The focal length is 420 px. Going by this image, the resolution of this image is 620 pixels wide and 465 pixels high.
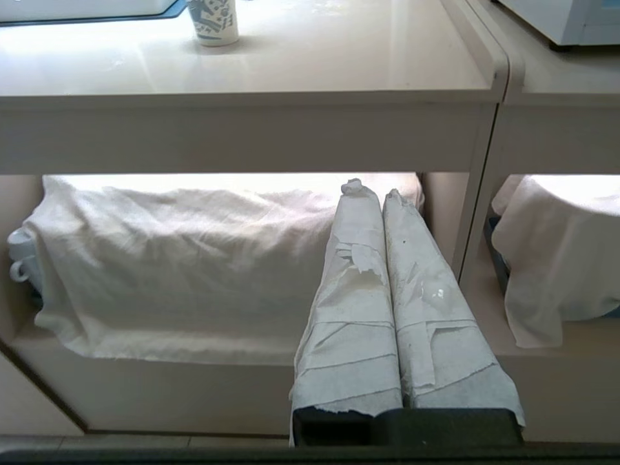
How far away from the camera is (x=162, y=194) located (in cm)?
81.7

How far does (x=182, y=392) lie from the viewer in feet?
2.991

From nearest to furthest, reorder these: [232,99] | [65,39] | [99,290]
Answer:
1. [232,99]
2. [65,39]
3. [99,290]

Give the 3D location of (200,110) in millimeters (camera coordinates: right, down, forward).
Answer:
(-116, -130, 460)

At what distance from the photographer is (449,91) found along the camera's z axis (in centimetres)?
41.1

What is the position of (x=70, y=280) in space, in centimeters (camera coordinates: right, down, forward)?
(-44.7, 9.1, 82.3)

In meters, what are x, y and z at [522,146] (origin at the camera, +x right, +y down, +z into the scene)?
(0.237, -0.095, 0.449)

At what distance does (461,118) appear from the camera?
0.434m

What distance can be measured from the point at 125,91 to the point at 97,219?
0.424 meters

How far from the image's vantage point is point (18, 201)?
84.4 cm

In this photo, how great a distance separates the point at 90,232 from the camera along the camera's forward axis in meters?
0.805

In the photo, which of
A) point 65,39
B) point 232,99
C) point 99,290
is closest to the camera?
point 232,99

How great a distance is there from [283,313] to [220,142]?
38.8 cm

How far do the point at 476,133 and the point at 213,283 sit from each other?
53.4 centimetres

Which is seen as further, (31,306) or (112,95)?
(31,306)

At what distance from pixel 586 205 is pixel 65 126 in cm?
73.9

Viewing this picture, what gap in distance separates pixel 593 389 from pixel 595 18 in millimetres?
693

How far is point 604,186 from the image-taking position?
659 mm

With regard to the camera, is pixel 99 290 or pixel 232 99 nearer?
pixel 232 99

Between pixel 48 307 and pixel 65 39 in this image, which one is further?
pixel 48 307

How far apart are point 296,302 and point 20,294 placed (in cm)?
54.4

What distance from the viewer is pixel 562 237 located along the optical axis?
674 millimetres

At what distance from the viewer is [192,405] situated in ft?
3.128
